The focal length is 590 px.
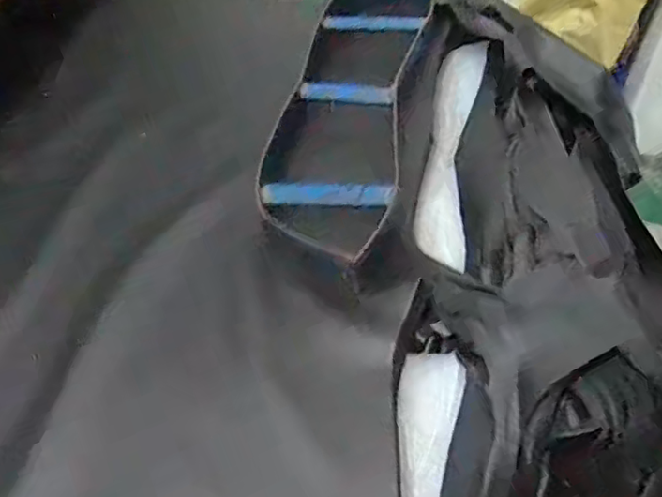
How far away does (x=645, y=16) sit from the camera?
174.5 cm

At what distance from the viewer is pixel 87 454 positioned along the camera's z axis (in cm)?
32.8

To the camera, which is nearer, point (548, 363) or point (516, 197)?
point (548, 363)

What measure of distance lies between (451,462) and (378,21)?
1.342ft

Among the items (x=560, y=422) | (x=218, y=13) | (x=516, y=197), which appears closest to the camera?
(x=560, y=422)

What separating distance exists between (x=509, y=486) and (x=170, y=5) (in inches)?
25.94

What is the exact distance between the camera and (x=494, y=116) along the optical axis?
546 mm

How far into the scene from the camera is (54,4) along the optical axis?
61.9 centimetres

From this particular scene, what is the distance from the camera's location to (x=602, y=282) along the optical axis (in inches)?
15.24

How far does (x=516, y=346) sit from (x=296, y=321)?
137 mm

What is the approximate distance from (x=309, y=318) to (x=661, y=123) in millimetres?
1940

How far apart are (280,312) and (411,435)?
113mm

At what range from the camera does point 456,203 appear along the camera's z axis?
19.02 inches

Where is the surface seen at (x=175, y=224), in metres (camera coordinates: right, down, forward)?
(-0.124, -0.019, 0.471)

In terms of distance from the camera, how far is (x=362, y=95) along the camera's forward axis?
19.33 inches

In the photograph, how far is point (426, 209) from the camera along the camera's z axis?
48.4cm

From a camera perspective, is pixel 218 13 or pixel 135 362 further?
pixel 218 13

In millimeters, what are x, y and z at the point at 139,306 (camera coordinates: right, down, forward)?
(-128, 38, 389)

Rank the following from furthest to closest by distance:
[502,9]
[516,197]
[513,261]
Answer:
[502,9] → [516,197] → [513,261]

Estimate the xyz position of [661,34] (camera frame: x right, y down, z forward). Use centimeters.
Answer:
(97.6, -63.2, 178.8)

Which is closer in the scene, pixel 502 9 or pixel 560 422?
pixel 560 422

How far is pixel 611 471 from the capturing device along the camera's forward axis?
1.057 ft

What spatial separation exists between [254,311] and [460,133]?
27.2cm
